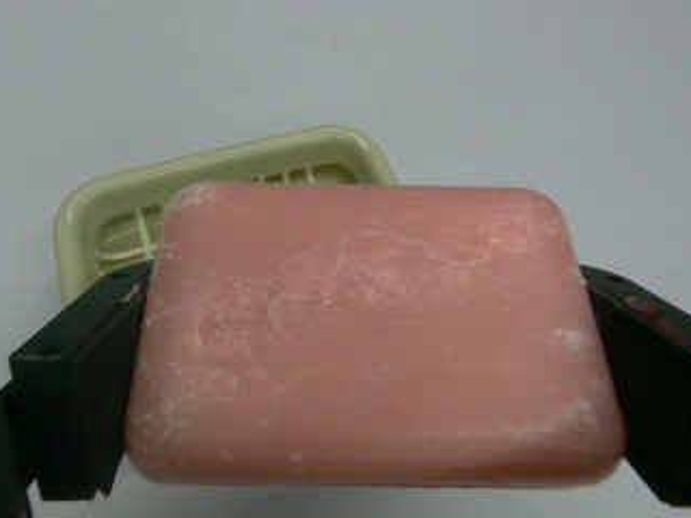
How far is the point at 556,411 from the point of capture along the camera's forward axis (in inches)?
2.69

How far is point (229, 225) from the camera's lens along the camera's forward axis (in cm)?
7.8

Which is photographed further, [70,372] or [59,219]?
[59,219]

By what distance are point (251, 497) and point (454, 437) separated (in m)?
0.111

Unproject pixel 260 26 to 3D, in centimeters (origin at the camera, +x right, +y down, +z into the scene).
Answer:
(-4.7, -12.8, 25.4)

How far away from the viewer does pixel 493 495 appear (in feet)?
0.529

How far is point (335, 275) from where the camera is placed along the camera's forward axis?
0.075 metres

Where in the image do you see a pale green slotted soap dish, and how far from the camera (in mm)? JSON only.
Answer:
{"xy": [113, 216], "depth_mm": 168}

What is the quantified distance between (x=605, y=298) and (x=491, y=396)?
0.094ft

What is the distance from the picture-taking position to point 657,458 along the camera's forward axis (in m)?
0.073

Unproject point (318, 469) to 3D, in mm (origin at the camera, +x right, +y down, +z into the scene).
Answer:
(-4, 29, 63)

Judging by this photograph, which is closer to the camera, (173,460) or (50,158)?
(173,460)

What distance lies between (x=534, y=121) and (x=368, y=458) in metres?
0.225

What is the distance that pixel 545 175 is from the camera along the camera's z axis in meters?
0.229

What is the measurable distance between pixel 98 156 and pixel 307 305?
177 mm

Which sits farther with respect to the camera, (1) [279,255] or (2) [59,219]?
(2) [59,219]

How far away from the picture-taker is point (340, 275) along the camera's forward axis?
7.5 cm

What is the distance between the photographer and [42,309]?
17.0cm
